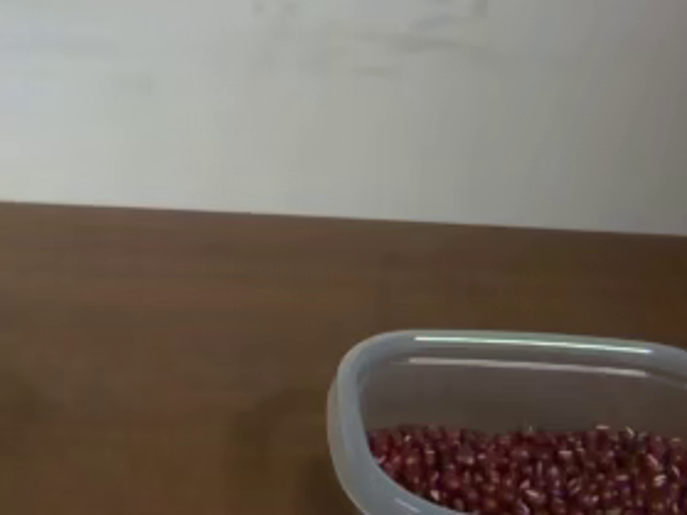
Operator: Where along the depth axis is the surface at x=661, y=215, counting from the camera?
Robot: approximately 66.2 centimetres
Operator: How far does the camera sit from the surface at x=382, y=82?
Robot: approximately 59.7 centimetres
Operator: Given the surface at x=343, y=50 and the surface at x=385, y=370, return the one farther from the camera.
Robot: the surface at x=343, y=50
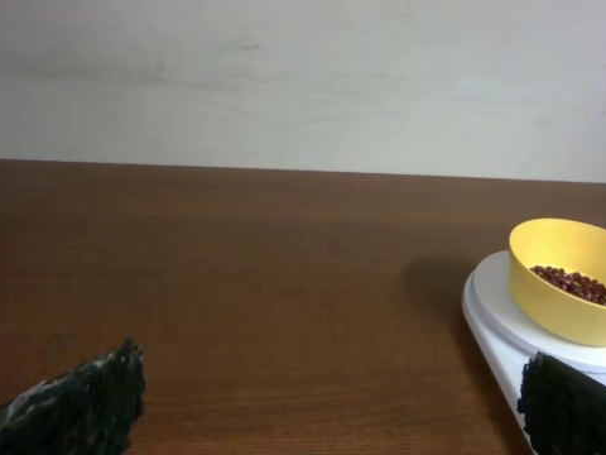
Operator: Where along the depth axis is the surface at x=100, y=396, counting from the camera?
Robot: approximately 8.2 centimetres
Operator: How far does the camera sit from the surface at x=522, y=175?
Robot: approximately 63.5 centimetres
Operator: Given the surface at x=240, y=351 and the surface at x=525, y=72, return the one farther from the camera.
Robot: the surface at x=525, y=72
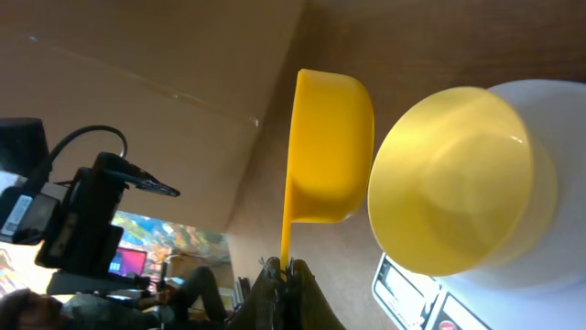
Operator: Where along the depth axis is the surface at x=105, y=80, counting from the camera?
Robot: approximately 83.5 centimetres
Operator: How far does the camera sit from the surface at x=168, y=265?
Robot: approximately 253.7 centimetres
Operator: Given the surface at x=36, y=128 and the surface at x=477, y=182, return the one farther from the camera.
Robot: the surface at x=36, y=128
